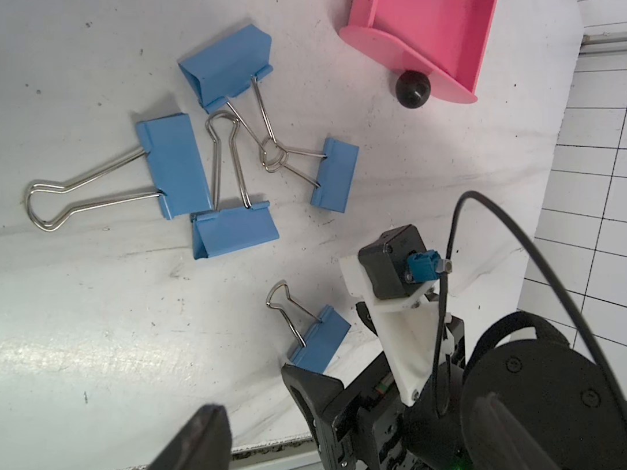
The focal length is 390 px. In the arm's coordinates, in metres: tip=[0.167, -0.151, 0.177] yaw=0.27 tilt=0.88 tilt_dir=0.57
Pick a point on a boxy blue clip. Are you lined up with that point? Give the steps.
Boxy blue clip: pixel (222, 69)
Going straight down, the gripper lands at: (96, 250)
Gap right in the picture ≈ 0.070 m
Gap up in the picture ≈ 0.085 m
Picture right, in the arm's axes = (cos(yaw), sin(yaw)) = (cos(0.27), sin(0.27)) = (0.964, 0.267)
Picture up, in the arm's axes = (-sin(yaw), cos(yaw)) = (-0.267, 0.964)
Move = gap right × picture right + gap up × picture up = 0.070 × (0.964, 0.267) + 0.085 × (-0.267, 0.964) = (0.045, 0.101) m
Target = tip + move = (0.167, -0.151) + (0.045, 0.101) = (0.212, -0.050) m
Distance to move = √(0.045² + 0.101²) = 0.111 m
Lined up (within 0.02 m)? 0.111 ≥ 0.02, so no
